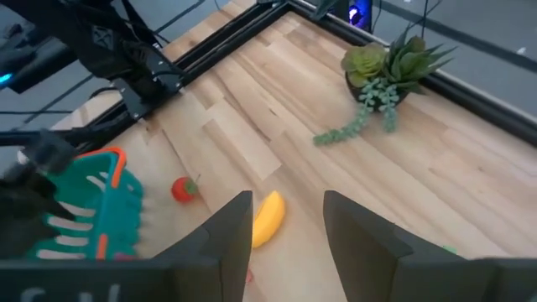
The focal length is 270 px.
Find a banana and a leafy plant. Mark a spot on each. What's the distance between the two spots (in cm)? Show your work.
Banana: at (271, 212), depth ≈ 36.8 cm
Leafy plant: at (362, 61), depth ≈ 38.8 cm
Difference in the image plane ≈ 24.9 cm
Depth difference = 38.8 - 36.8 = 2.0 cm
Distance = sqrt(difference in the image plane^2 + depth difference^2) = sqrt(24.9^2 + 2.0^2) = 25.0 cm
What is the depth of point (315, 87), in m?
0.491
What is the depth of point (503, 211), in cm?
31.7
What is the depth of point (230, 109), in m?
0.527
